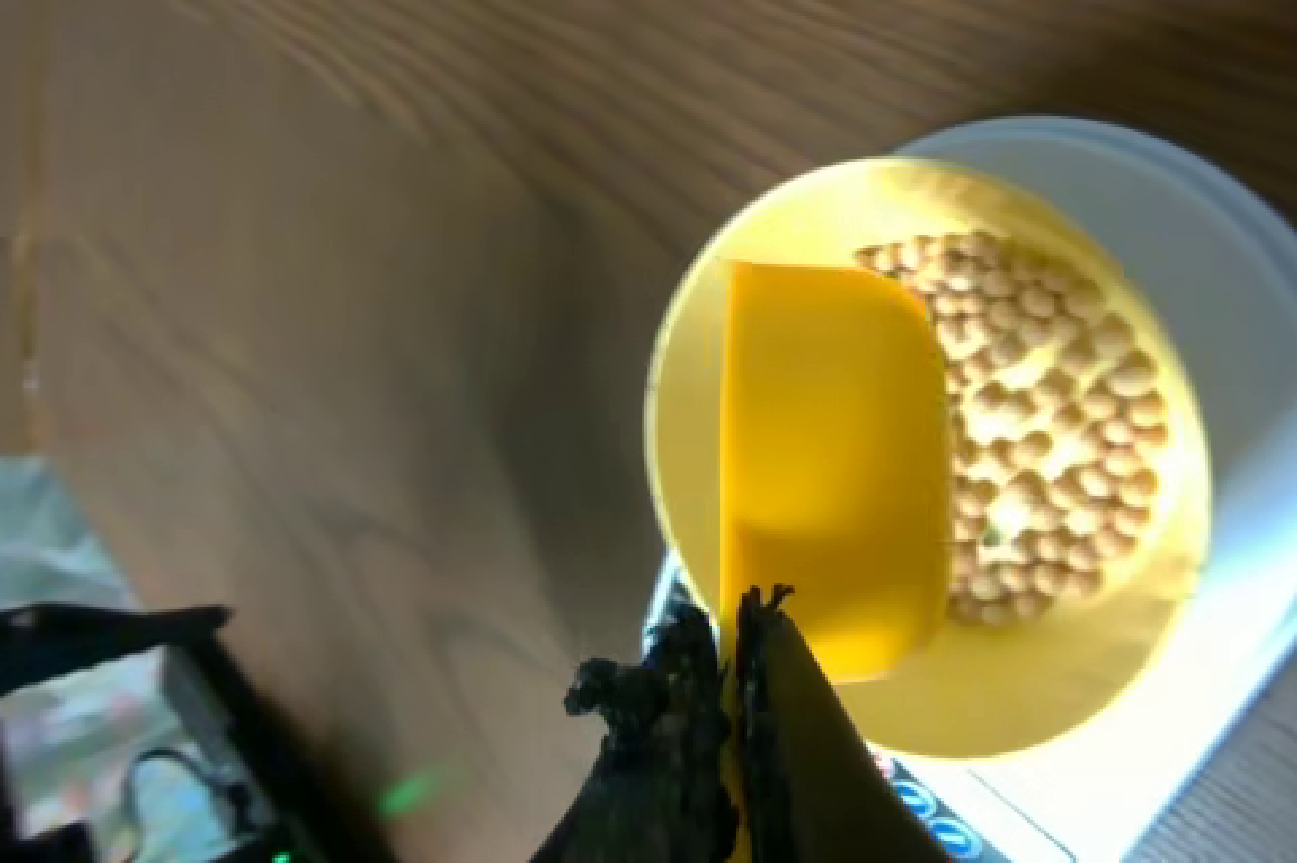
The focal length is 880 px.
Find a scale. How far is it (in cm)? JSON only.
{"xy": [1061, 805], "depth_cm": 21.9}
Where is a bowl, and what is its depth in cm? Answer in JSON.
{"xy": [999, 686], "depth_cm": 18.0}
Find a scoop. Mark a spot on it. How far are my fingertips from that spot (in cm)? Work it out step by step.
Where the fingertips would meet: at (698, 694), depth ≈ 9.5 cm
Scoop: at (831, 354), depth ≈ 11.8 cm
Ahead = object depth − fingertip depth = 11.8 − 9.5 = 2.3 cm
Right of the fingertips ≈ 1.8 cm
Down from the fingertips ≈ -3.7 cm
Total distance = √(ahead² + right² + down²) = √(2.3² + 1.8² + (-3.7)²) = 4.7 cm
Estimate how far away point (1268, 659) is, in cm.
18.7
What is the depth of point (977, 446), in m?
0.20
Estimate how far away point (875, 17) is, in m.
0.25
